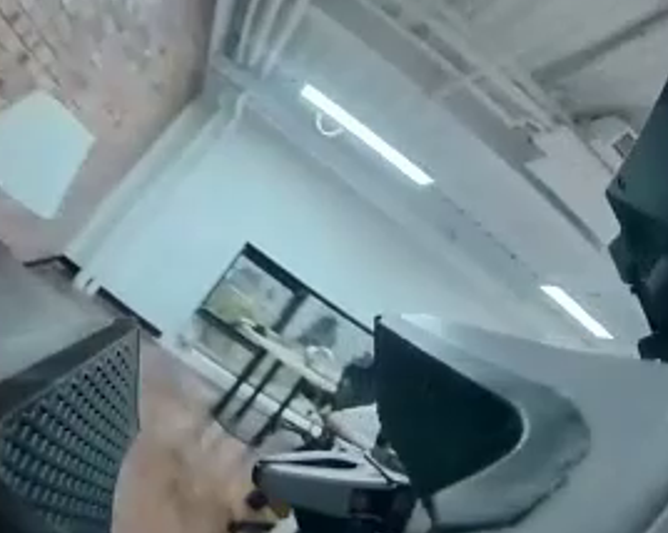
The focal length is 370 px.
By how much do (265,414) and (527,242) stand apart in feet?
10.041

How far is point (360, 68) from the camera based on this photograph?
2.801 metres

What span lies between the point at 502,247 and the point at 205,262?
316.7cm

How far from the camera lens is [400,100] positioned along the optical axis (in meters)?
2.935

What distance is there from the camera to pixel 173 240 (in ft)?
11.243

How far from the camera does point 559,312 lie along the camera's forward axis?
4599 millimetres

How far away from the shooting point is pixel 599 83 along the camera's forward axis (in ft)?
6.189

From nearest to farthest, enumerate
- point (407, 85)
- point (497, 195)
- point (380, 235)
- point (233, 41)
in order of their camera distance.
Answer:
point (407, 85) < point (233, 41) < point (497, 195) < point (380, 235)

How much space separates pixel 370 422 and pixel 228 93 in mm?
2917

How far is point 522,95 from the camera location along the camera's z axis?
193.2 cm

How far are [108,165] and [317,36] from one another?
6.665 ft

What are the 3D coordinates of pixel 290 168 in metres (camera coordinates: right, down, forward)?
(-0.432, -0.990, 3.787)

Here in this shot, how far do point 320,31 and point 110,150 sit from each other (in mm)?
1915

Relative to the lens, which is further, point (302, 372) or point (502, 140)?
point (302, 372)

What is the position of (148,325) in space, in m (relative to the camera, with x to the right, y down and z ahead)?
(-1.700, 0.639, 3.437)

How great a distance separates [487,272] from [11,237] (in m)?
4.263

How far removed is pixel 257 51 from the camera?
8.507ft

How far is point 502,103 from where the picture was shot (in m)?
2.087

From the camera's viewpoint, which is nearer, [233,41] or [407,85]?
[407,85]

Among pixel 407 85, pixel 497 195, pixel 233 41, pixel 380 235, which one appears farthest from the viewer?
pixel 380 235

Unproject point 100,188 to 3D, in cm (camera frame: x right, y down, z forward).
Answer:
(-196.2, -55.7, 278.7)

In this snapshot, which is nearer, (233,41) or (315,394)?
(233,41)

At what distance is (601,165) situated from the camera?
2.091 m
